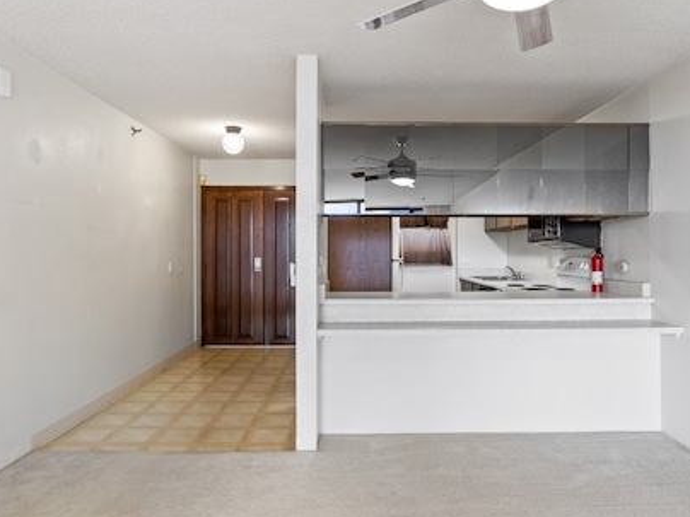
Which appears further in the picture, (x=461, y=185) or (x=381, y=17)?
(x=461, y=185)

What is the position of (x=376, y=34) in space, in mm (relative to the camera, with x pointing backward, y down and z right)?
(-3113, -1248, 176)

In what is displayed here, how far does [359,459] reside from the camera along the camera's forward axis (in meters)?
3.31

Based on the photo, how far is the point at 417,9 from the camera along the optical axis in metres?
2.05

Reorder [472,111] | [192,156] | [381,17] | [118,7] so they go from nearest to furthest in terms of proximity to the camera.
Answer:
[381,17]
[118,7]
[472,111]
[192,156]

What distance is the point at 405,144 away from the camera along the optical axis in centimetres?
401

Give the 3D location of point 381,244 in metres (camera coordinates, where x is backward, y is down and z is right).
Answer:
(-7.74, -0.19, 0.51)

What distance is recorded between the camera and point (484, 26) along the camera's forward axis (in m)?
3.00

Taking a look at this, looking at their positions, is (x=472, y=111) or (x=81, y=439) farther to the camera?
(x=472, y=111)

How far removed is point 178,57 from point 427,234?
494 cm

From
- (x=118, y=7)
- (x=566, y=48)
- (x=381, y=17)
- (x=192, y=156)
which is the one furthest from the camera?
(x=192, y=156)

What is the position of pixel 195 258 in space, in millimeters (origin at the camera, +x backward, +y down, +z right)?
(-7080, 1, -1897)

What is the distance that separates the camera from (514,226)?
6.31 meters

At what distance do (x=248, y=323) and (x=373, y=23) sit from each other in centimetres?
550

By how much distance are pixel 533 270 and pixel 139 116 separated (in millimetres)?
4739

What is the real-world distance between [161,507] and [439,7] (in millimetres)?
2798

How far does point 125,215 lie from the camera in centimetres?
486

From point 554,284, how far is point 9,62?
17.3 ft

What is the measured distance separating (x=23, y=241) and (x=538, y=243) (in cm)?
483

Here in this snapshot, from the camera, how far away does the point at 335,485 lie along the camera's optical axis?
2.93 m

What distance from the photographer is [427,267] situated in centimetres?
777

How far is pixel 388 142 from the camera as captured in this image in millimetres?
3986

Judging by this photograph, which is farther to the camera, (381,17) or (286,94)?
(286,94)
